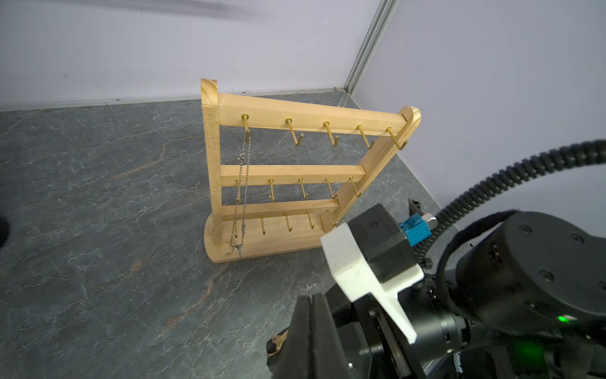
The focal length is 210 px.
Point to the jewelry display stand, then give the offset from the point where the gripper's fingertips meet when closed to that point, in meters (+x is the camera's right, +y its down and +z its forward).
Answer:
[294, 170], offset (-0.014, -0.070, 0.183)

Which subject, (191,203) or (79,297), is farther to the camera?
(191,203)

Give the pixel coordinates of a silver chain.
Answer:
(244, 184)

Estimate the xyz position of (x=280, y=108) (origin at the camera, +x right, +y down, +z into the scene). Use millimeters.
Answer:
(-23, -67, 194)

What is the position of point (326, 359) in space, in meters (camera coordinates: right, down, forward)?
(0.006, 0.047, 0.062)

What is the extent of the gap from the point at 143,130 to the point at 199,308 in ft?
1.208

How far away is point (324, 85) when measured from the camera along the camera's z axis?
794 mm

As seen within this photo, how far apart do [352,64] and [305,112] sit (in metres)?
0.712

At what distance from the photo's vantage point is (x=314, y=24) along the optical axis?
606 mm

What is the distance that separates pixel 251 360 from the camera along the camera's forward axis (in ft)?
1.000

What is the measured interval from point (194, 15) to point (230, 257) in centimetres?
48.4

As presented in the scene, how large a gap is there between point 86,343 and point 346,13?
855 millimetres

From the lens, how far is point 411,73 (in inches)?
25.98

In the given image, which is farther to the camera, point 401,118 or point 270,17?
point 270,17

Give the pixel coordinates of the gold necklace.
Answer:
[279, 341]

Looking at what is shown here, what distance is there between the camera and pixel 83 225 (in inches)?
13.16

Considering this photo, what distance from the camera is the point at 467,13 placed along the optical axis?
0.522 m

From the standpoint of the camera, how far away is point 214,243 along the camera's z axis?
353 mm

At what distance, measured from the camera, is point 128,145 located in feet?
1.409

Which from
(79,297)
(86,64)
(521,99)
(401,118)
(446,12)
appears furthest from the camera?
(446,12)
